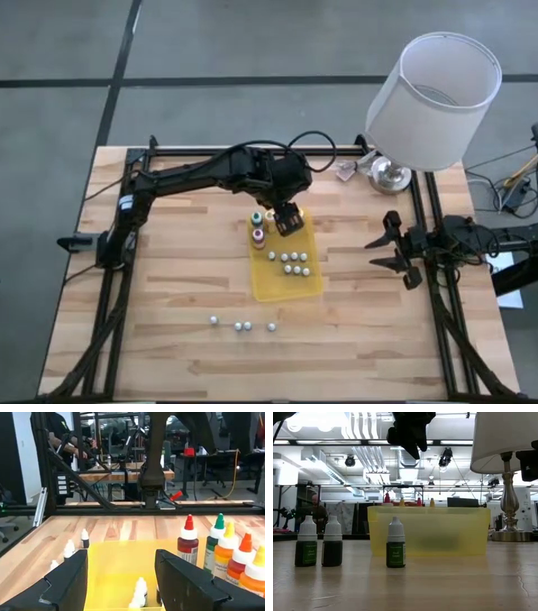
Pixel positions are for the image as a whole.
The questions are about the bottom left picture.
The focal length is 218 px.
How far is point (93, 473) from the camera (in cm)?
188.8
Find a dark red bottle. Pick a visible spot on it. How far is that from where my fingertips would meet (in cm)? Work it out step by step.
Where the fingertips would meet: at (125, 561), depth ≈ 10.9 cm
Dark red bottle: at (188, 541), depth ≈ 36.5 cm
Forward = object depth - fingertip depth = 36.5 - 10.9 = 25.6 cm
Right of the fingertips ≈ 13.1 cm
Down from the fingertips ≈ 1.1 cm
Total distance = sqrt(forward^2 + right^2 + down^2) = sqrt(25.6^2 + 13.1^2 + 1.1^2) = 28.8 cm
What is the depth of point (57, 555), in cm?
51.9
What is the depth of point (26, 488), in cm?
313.0
